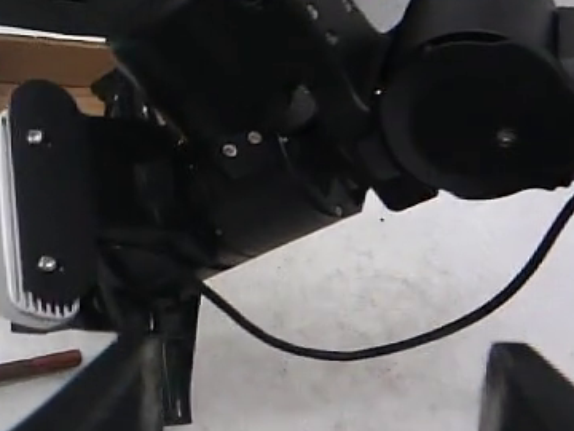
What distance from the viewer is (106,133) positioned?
28.4 centimetres

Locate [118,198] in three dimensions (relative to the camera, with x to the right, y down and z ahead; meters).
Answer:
(-0.060, -0.006, 0.283)

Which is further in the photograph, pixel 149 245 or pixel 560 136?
pixel 149 245

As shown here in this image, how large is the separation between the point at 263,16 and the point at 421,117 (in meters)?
0.06

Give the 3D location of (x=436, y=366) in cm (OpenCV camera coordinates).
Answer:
(10.4, 10.5, 55.2)

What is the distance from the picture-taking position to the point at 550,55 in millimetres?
223

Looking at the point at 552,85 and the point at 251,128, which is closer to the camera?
the point at 552,85

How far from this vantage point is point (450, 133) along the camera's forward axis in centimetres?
24.3

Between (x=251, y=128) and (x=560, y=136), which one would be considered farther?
(x=251, y=128)

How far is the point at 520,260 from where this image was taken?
2.188ft

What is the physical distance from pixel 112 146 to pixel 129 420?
19.6cm

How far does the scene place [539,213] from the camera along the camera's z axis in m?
0.73

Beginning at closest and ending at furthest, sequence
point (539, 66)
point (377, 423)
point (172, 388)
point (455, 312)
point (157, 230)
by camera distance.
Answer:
point (539, 66) < point (157, 230) < point (172, 388) < point (377, 423) < point (455, 312)

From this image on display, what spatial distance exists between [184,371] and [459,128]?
0.17 metres

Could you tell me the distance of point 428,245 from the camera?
0.64 meters

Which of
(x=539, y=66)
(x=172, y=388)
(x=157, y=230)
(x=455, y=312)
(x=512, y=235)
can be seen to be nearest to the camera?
(x=539, y=66)

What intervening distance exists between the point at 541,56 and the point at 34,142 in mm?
163

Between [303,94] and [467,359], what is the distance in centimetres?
37.1

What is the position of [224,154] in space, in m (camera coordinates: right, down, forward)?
(-0.022, -0.021, 0.271)

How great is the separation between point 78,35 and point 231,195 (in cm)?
43.3

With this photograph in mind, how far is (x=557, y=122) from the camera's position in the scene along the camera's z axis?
23.3cm

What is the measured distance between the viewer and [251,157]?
270mm

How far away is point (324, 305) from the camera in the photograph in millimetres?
553
